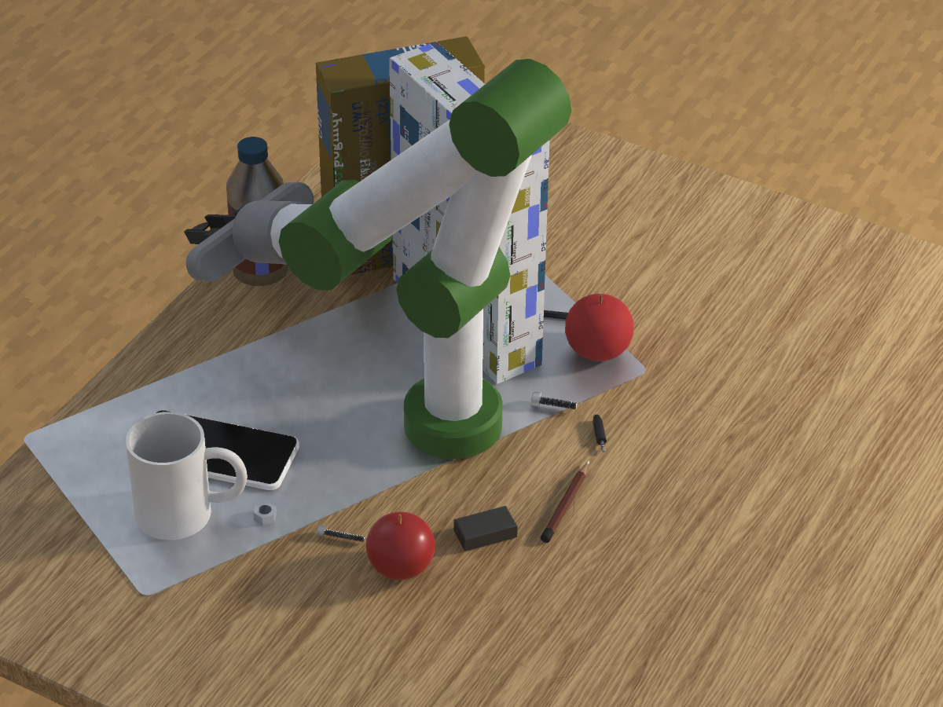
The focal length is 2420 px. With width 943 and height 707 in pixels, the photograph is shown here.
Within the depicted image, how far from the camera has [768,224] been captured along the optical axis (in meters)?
2.601

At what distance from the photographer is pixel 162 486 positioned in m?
2.188

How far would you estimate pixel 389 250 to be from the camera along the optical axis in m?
2.526

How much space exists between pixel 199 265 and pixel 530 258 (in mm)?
316

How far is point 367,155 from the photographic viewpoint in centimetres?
243.7

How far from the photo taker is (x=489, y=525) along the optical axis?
222.8 cm

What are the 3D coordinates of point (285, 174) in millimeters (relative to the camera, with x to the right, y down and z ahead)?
(-306, -296, 3989)

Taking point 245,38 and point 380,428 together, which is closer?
point 380,428

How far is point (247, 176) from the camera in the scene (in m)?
2.437

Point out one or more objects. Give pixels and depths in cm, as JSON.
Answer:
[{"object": "plug", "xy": [599, 431], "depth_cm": 233.7}, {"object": "nut", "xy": [265, 509], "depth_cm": 225.8}]

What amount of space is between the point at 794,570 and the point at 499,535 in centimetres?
27.1

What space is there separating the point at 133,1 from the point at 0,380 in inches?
40.84

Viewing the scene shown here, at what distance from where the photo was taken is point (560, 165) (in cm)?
267.8

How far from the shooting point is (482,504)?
7.458 ft

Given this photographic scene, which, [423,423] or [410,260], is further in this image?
[410,260]

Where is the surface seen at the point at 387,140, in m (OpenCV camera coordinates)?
(-0.084, -0.215, 2.433)

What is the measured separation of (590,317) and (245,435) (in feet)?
1.177

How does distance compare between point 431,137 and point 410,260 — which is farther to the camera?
point 410,260
